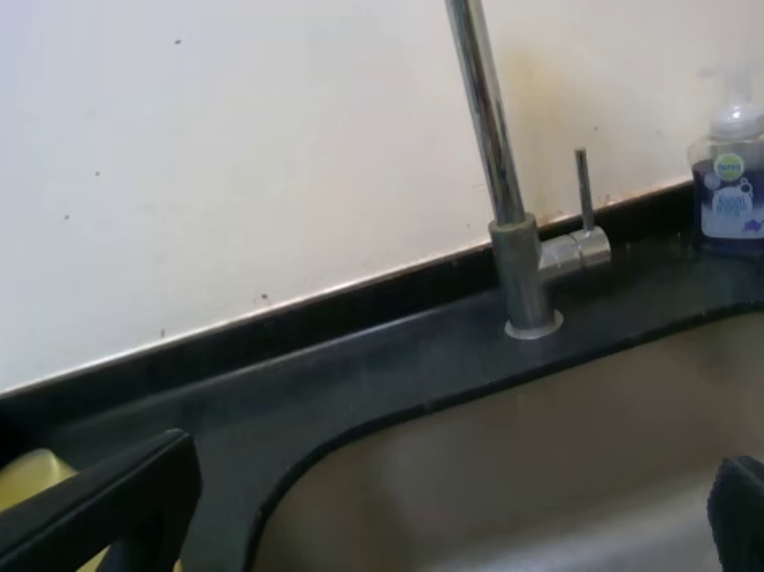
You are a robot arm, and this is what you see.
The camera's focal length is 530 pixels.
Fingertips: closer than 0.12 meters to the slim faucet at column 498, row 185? no
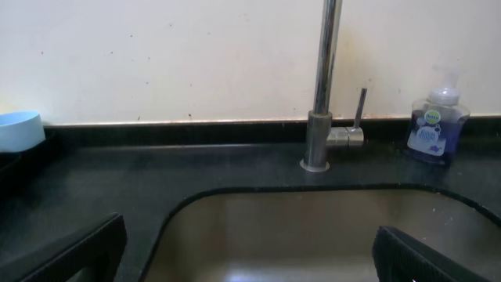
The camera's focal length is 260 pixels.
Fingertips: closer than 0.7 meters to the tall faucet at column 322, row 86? yes
